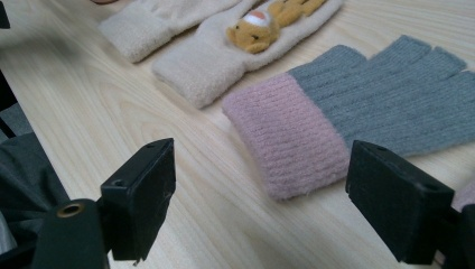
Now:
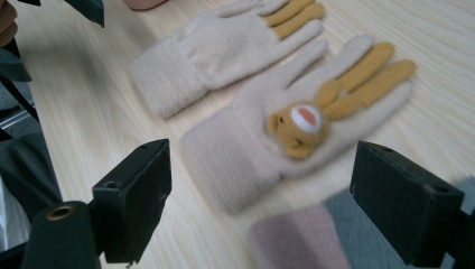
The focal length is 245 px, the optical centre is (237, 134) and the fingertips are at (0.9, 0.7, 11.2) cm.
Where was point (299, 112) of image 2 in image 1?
[250, 14]
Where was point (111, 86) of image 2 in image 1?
[84, 55]
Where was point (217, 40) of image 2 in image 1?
out of view
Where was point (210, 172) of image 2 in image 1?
[180, 72]
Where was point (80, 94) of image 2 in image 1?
[53, 66]
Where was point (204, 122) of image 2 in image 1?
[171, 50]
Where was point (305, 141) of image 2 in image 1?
[260, 35]
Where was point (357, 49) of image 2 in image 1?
out of view
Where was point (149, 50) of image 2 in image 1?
[116, 14]
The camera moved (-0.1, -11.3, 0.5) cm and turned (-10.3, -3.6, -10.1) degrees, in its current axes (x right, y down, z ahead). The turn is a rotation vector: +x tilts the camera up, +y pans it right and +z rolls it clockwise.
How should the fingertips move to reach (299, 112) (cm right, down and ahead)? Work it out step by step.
Match in image 1: (250, 14)
Lens distortion: small
Corrected for the turn = (250, 14) rotated by (10.3, 3.6, 10.1) degrees = (296, -41)
Parallax in y = -41 - 112 = -153 px
Pixels from centre = -41 - 134 = -175 px
Depth = (focal length * move down - pixels from centre * move ahead) / parallax = (245 * (-11.3) - (-175) * 0.5) / (-153) = (-2768.5 - (-87.5)) / (-153) = -2681 / (-153) = 17.5 cm
Right of the camera = (x - centre x) * depth / focal length = (299 - 237) * 17.5 / 245 = 4.4 cm
Down from the camera = (y - centre y) * depth / focal length = (112 - 134) * 17.5 / 245 = -1.6 cm
Offset = (right, down, depth) - fingertips = (4.4, -1.6, 17.5) - (0.9, 0.7, 11.2) = (3.5, -2.3, 6.3) cm
Between the fingers? no
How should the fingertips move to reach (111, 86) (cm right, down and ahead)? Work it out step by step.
Match in image 1: (84, 55)
Lens distortion: small
Corrected for the turn = (84, 55) rotated by (10.3, 3.6, 10.1) degrees = (113, -20)
Parallax in y = -20 - 86 = -106 px
Pixels from centre = -20 - 134 = -154 px
Depth = (focal length * move down - pixels from centre * move ahead) / parallax = (245 * (-11.3) - (-154) * 0.5) / (-106) = (-2768.5 - (-77)) / (-106) = -2691.5 / (-106) = 25.4 cm
Right of the camera = (x - centre x) * depth / focal length = (111 - 237) * 25.4 / 245 = -13.1 cm
Down from the camera = (y - centre y) * depth / focal length = (86 - 134) * 25.4 / 245 = -5.0 cm
Offset = (right, down, depth) - fingertips = (-13.1, -5.0, 25.4) - (0.9, 0.7, 11.2) = (-14.0, -5.7, 14.2) cm
Between the fingers? no
